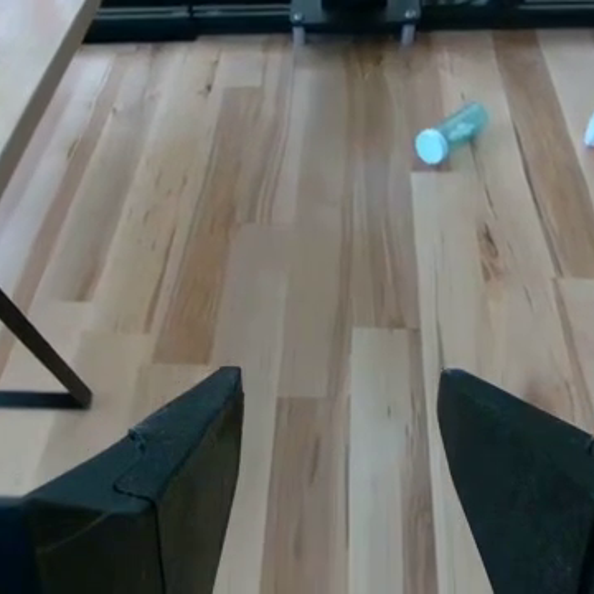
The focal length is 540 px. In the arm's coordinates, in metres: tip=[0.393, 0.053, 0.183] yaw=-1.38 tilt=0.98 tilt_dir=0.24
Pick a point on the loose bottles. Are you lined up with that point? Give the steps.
Loose bottles: pixel (451, 132)
Where the gripper would land if it went straight down: (351, 567)
Error right in the image ≈ 0.092 m
Error up in the image ≈ 0.297 m
Image right, in the arm's axes = (cos(yaw), sin(yaw)) = (cos(-1.38), sin(-1.38)) = (0.190, -0.982)
Image up, in the arm's axes = (-sin(yaw), cos(yaw)) = (0.982, 0.190)
Move = error right × image right + error up × image up = 0.092 × (0.190, -0.982) + 0.297 × (0.982, 0.190) = (0.309, -0.034) m
New position = tip + move = (0.393, 0.053) + (0.309, -0.034) = (0.702, 0.019) m
Length of the move = √(0.309² + (-0.034)²) = 0.311 m
Lined up (within 0.02 m)? 0.311 ≥ 0.02, so no
